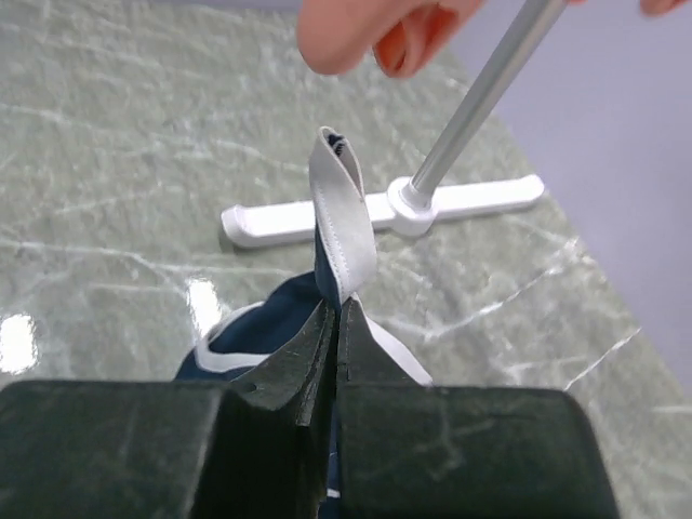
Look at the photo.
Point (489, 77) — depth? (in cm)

Roughly 30.7 cm

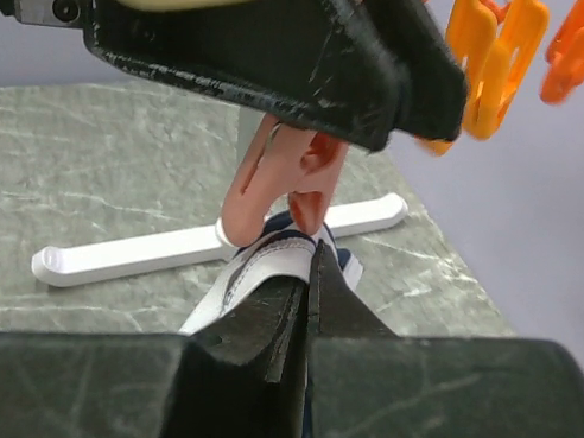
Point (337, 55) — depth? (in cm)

Roughly 7.9 cm

